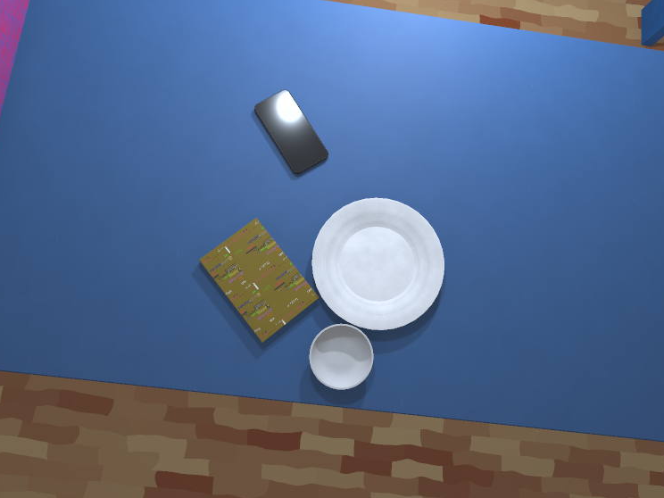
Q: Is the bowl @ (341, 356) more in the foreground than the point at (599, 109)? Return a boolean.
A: true
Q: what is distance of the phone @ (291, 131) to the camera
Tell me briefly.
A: 87.9 cm, roughly.
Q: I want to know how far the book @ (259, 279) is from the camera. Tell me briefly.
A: 82.1 cm.
